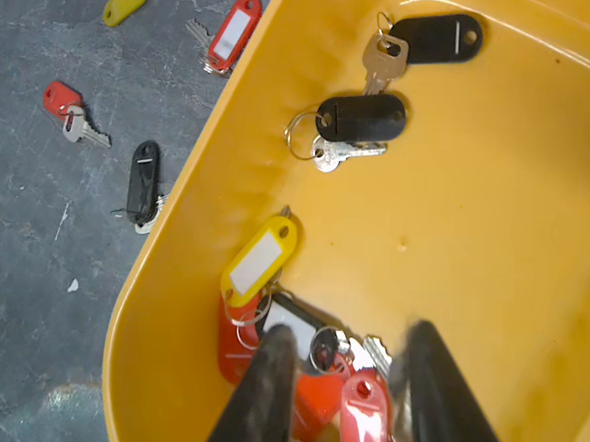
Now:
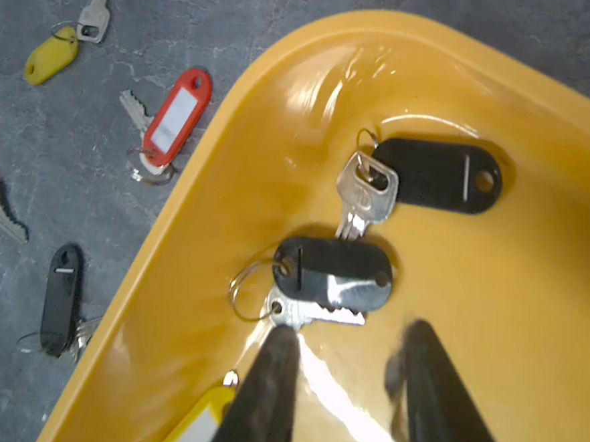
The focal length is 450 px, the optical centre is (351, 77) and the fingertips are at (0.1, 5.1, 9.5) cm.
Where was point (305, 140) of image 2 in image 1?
[339, 16]
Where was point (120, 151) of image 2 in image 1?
[188, 65]
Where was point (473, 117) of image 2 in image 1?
out of view
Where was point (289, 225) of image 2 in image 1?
[327, 91]
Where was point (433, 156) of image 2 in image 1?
[433, 26]
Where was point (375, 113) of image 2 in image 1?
[390, 1]
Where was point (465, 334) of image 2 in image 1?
[459, 146]
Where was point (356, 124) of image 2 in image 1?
[376, 9]
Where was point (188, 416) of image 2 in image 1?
[254, 238]
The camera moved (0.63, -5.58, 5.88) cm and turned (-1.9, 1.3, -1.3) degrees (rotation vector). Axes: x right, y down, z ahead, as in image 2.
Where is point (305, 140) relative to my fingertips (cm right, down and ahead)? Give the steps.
Match in image 1: (339, 16)
Lens distortion: small, but non-square pixels can throw off triangulation
Estimated depth ≈ 15.8 cm
Right of the camera ≈ -1.6 cm
Down from the camera ≈ 2.0 cm
Offset = (right, down, depth) - fingertips = (-1.6, 2.0, 15.8) - (0.1, 5.1, 9.5) = (-1.7, -3.1, 6.3) cm
If I closed now, would that point be between the fingertips? no
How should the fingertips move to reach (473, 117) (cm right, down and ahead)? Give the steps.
Match in image 1: out of view, so can't triangulate
Estimated depth ≈ 15.4 cm
Right of the camera = (x - centre x) * depth / focal length = (473 - 351) * 15.4 / 450 = 4.2 cm
Down from the camera = (y - centre y) * depth / focal length = (117 - 77) * 15.4 / 450 = 1.4 cm
Offset = (right, down, depth) - fingertips = (4.2, 1.4, 15.4) - (0.1, 5.1, 9.5) = (4.1, -3.7, 5.9) cm
If I closed now, would that point be between the fingertips? no
